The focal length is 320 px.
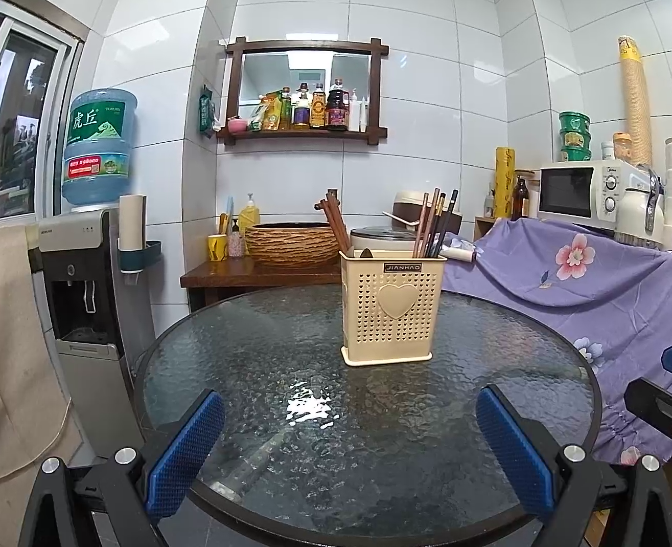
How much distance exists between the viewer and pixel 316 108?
4.134 ft

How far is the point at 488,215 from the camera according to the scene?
1.462m

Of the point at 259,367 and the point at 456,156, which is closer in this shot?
the point at 259,367

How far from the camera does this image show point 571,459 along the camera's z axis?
0.055 metres

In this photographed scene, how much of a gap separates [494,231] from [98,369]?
1636 mm

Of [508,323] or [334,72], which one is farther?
[334,72]

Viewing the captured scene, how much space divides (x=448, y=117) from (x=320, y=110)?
2.136ft

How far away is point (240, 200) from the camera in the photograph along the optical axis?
1400mm

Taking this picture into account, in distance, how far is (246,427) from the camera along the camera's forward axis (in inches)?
11.69

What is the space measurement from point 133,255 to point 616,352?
1366 millimetres

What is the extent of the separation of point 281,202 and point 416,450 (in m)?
1.303

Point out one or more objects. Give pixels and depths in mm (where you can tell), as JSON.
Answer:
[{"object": "round glass table", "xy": [250, 364]}, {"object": "white microwave", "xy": [582, 193], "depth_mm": 847}, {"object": "purple floral cloth", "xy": [607, 282], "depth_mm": 628}, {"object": "cream utensil holder", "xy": [392, 308], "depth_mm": 420}, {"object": "water dispenser", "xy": [87, 282]}]

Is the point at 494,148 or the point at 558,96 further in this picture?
the point at 494,148

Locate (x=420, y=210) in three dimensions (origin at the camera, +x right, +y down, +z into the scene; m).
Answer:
(0.336, -0.257, 1.215)

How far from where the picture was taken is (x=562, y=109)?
103.6 cm

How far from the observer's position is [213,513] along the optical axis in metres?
0.189

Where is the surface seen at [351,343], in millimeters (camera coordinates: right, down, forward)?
(21, 97, 429)

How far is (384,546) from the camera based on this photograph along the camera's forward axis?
0.519 feet
